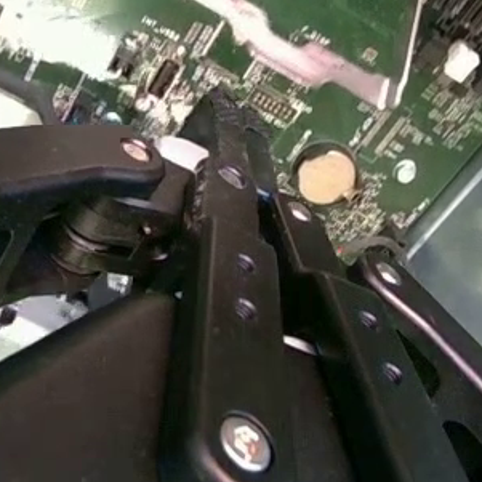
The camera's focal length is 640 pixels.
### Identify the direction, left or right, in which the coin battery must move to be horizontally centred in the picture.
Left.

### Based on the photo, is the coin battery narrow enough to grip with fingers that open to 10 mm? Yes or no?
No.

